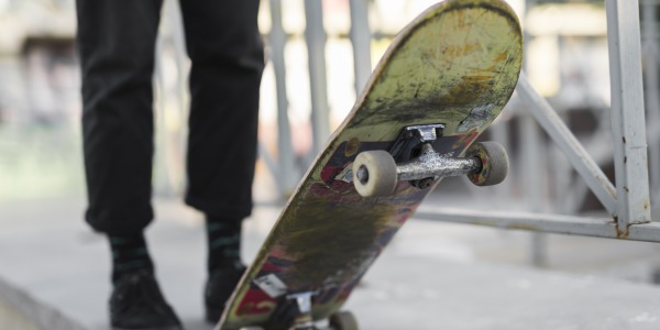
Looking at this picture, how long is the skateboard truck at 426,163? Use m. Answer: 0.2 m
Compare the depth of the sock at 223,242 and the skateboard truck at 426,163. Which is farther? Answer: the sock
